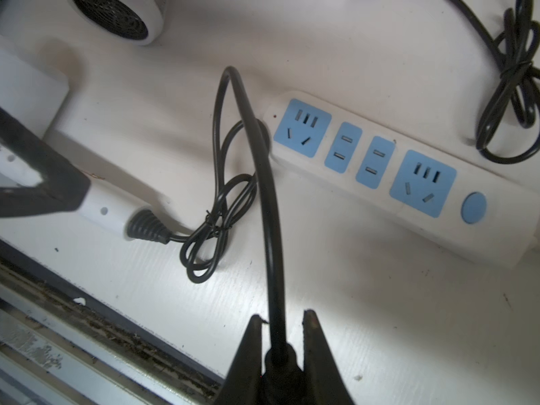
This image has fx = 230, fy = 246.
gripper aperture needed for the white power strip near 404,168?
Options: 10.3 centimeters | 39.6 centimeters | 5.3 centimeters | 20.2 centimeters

5.3 centimeters

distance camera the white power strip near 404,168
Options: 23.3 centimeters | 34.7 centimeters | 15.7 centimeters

15.7 centimeters

